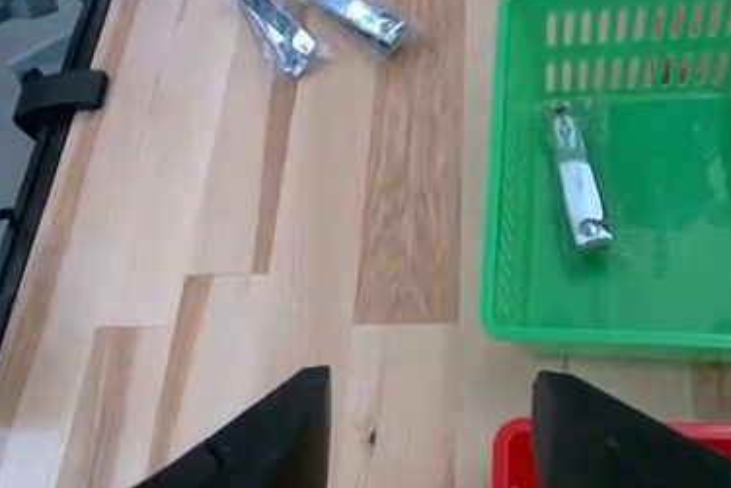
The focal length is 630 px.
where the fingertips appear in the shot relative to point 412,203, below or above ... Below.
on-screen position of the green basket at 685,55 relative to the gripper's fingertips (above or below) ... Above.
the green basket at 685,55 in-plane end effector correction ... 4.9 inches to the right, 2.0 inches up.
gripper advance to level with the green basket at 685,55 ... 7.4 inches.
